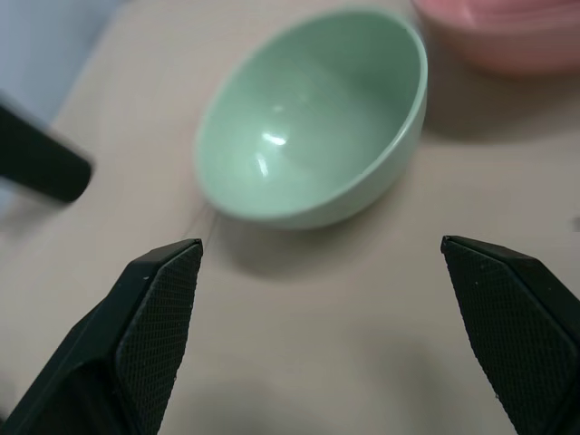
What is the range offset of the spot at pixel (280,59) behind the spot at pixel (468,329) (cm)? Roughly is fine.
approximately 16 cm
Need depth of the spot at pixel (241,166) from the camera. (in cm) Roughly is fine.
approximately 25 cm
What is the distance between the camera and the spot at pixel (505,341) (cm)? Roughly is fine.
approximately 7 cm
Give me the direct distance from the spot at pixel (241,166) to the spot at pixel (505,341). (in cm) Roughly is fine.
approximately 20 cm
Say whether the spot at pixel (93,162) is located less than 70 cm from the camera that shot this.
yes
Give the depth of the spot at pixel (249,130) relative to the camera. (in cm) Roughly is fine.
approximately 26 cm
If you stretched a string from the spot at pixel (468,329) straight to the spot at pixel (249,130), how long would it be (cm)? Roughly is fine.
approximately 21 cm
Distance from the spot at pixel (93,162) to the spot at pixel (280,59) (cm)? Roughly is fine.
approximately 31 cm
